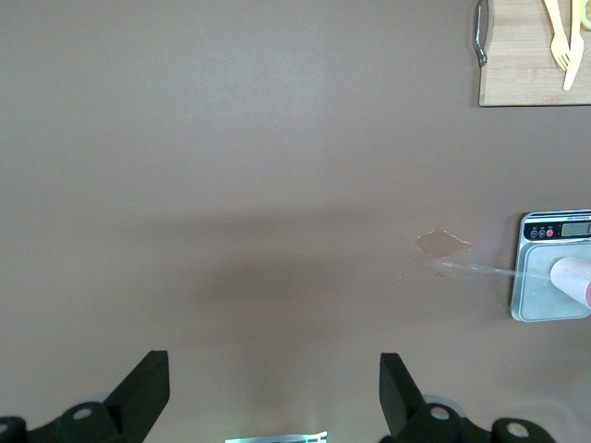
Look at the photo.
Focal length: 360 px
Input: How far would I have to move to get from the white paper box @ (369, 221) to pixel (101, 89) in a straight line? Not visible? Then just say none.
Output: none
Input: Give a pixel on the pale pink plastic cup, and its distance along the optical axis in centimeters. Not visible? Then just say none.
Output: (574, 279), 56.3 centimetres
